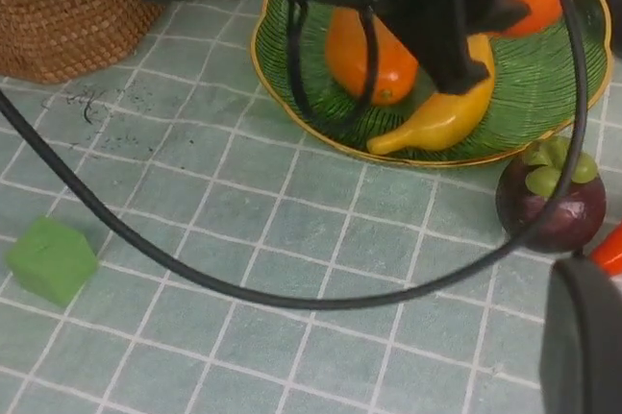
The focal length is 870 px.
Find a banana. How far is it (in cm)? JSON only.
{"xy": [447, 116], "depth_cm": 55.5}
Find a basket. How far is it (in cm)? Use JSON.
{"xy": [50, 32], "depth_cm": 61.5}
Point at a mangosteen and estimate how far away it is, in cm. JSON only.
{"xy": [567, 231], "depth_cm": 50.3}
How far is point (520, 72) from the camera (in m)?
0.64
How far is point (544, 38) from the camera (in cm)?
64.5
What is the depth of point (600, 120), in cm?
60.3
